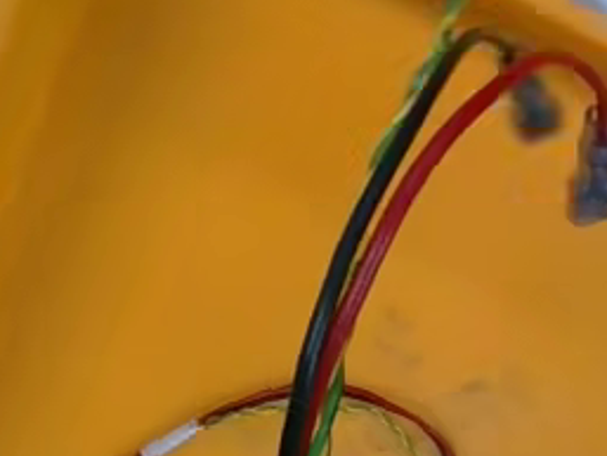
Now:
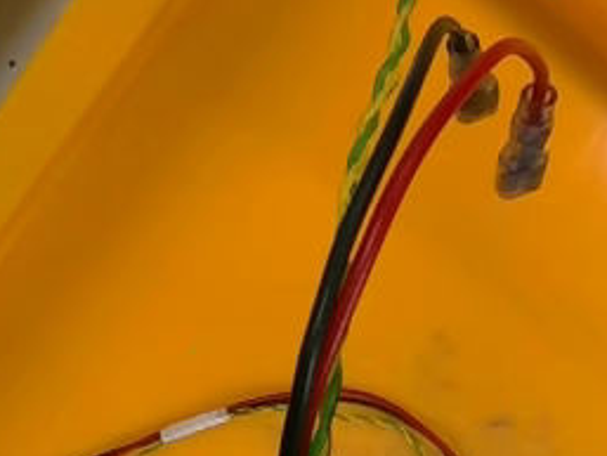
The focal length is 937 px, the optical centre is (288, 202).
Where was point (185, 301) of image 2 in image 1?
[136, 324]
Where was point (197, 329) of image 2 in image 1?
[153, 349]
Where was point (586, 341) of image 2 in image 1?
[541, 293]
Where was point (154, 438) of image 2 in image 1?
out of view
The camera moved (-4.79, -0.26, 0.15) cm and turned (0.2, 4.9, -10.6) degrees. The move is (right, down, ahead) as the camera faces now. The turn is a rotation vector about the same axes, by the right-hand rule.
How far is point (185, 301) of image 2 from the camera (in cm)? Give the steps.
Match in image 1: (136, 324)
Lens distortion: small
Corrected for the turn = (136, 324) rotated by (-0.2, -4.9, 10.6) degrees = (32, 292)
Disparity in x = 32 − 185 = -153 px
Pixels from centre = 32 − 288 = -256 px
Depth = (focal length × move right − pixels from centre × move ahead) ÷ disparity = (937 × (-4.79) − (-256) × 0.15) ÷ (-153) = (-4488.23 − (-38.4)) ÷ (-153) = -4449.83 ÷ (-153) = 29.1 cm
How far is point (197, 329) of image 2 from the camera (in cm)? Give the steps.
Match in image 1: (153, 349)
Lens distortion: small
Corrected for the turn = (153, 349) rotated by (-0.2, -4.9, 10.6) degrees = (45, 320)
Disparity in x = 45 − 197 = -152 px
Pixels from centre = 45 − 288 = -243 px
Depth = (focal length × move right − pixels from centre × move ahead) ÷ disparity = (937 × (-4.79) − (-243) × 0.15) ÷ (-152) = (-4488.23 − (-36.45)) ÷ (-152) = -4451.78 ÷ (-152) = 29.3 cm
